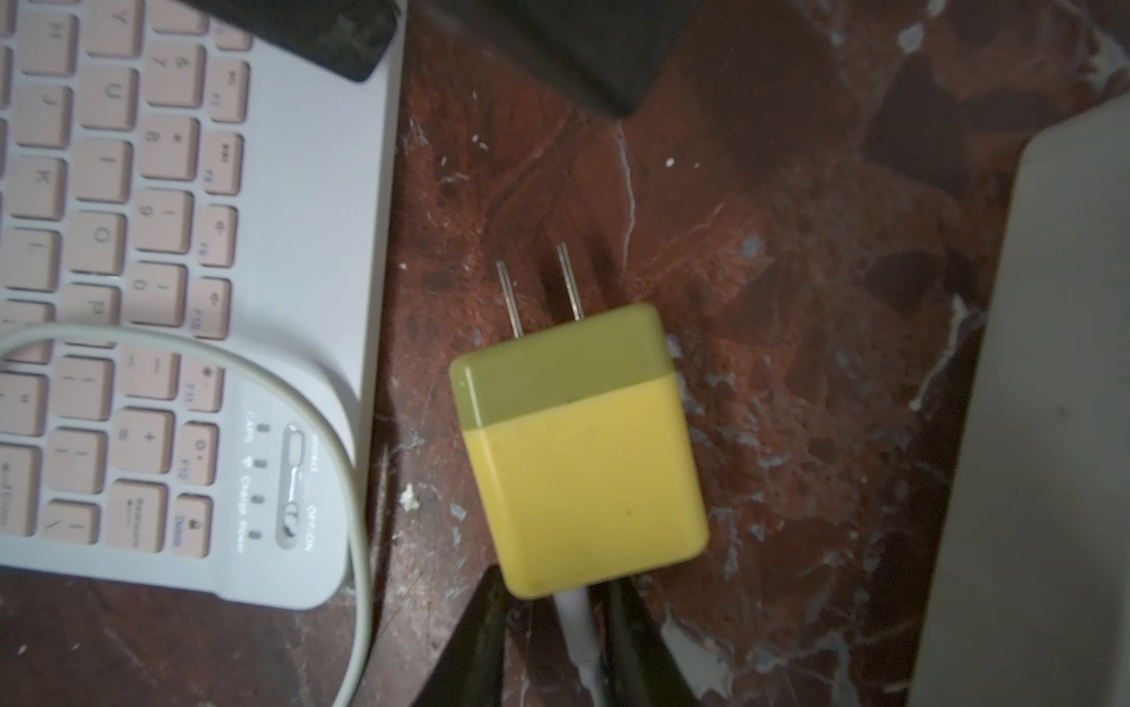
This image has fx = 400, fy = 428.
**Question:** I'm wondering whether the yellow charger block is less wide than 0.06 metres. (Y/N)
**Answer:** Y

